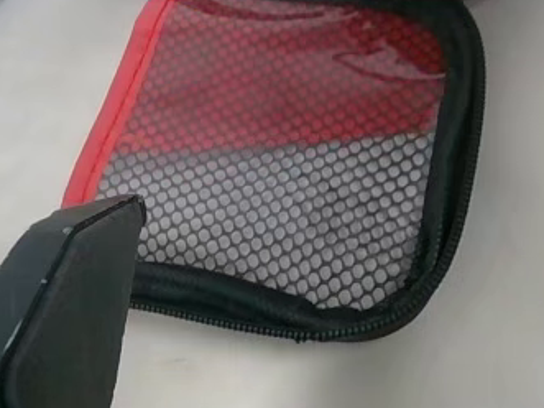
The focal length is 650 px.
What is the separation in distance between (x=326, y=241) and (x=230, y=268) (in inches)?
1.12

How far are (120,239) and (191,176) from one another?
0.11 m

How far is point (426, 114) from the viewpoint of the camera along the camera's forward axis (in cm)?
18.8

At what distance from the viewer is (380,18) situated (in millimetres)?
204

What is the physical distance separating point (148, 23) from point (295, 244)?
0.349 ft

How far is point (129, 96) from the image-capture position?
22.5cm

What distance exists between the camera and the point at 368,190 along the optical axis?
7.25 inches

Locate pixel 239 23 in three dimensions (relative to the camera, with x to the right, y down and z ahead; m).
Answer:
(-0.011, -0.062, 0.223)

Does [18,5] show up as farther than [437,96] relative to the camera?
Yes

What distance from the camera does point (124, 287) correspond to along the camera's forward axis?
9.4 centimetres

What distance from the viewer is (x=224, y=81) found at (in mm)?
215

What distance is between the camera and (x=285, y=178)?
194mm

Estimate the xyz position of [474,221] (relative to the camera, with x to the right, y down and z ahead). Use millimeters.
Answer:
(53, 5, 171)

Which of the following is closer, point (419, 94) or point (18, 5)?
point (419, 94)

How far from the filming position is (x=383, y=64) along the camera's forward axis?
0.651 feet

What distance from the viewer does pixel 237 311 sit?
0.17 meters

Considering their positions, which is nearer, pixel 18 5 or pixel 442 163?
pixel 442 163

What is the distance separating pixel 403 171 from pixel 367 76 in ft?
0.12

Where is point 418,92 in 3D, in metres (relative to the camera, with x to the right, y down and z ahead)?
(0.044, -0.033, 0.191)

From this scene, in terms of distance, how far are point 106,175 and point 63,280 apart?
0.15 metres

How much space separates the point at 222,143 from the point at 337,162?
0.127 feet
